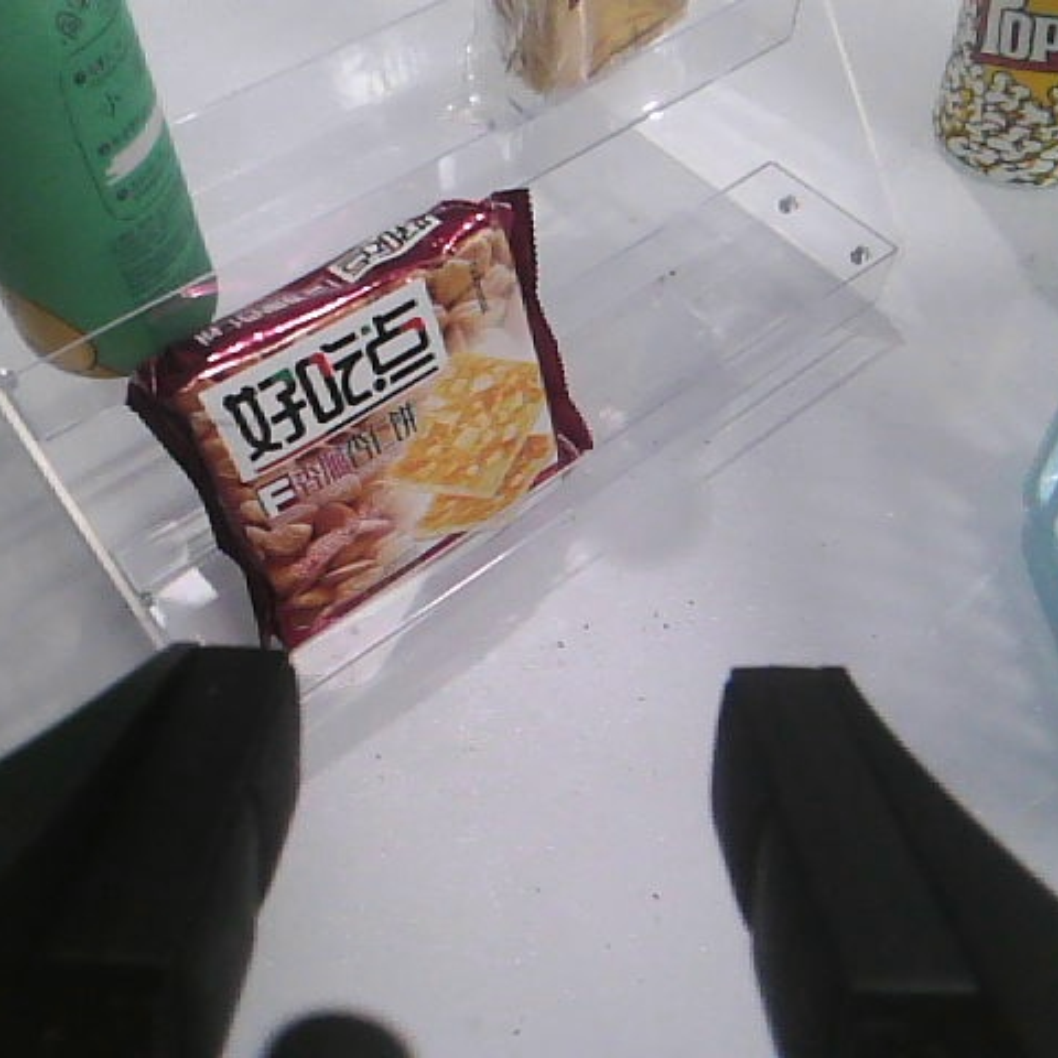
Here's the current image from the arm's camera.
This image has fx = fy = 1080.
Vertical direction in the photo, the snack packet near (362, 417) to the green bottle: up.
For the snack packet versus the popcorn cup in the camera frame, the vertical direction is down.
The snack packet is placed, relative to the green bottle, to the right in this shot.
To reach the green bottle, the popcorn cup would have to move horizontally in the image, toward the left.
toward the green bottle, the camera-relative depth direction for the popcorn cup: closer
